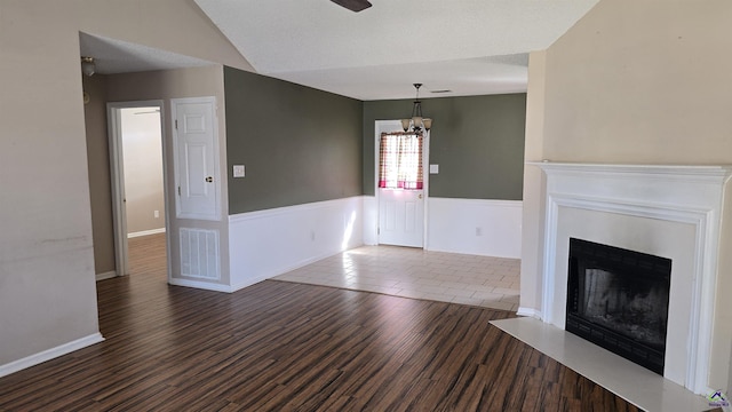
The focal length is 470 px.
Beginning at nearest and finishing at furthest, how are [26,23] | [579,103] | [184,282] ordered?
[26,23] < [579,103] < [184,282]

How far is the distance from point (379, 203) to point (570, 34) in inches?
173

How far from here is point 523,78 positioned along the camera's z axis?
5.34 m

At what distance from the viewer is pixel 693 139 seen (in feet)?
9.35

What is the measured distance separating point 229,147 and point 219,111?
1.21 ft

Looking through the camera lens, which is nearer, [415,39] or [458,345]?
[458,345]

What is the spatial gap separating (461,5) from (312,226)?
139 inches

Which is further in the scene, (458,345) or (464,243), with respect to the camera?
(464,243)

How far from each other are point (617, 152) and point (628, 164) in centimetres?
17

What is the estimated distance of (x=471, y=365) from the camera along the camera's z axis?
10.5ft

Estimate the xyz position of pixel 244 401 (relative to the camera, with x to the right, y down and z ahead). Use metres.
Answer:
(-0.72, 1.15, 2.74)

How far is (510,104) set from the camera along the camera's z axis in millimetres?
6547

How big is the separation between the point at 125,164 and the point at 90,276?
4.97m

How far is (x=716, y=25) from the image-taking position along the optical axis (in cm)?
272

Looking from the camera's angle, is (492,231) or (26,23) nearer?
(26,23)

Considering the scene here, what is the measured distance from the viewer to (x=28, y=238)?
10.3ft

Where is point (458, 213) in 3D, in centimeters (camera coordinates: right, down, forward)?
(139, 11, 704)

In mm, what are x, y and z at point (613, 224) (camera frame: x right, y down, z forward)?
(1794, 137, 3375)

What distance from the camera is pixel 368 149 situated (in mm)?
7617

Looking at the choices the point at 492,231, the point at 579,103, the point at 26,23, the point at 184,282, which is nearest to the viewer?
the point at 26,23

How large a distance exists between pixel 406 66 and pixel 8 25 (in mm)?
3186

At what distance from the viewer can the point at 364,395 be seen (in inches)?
110

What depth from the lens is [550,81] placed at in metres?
3.88
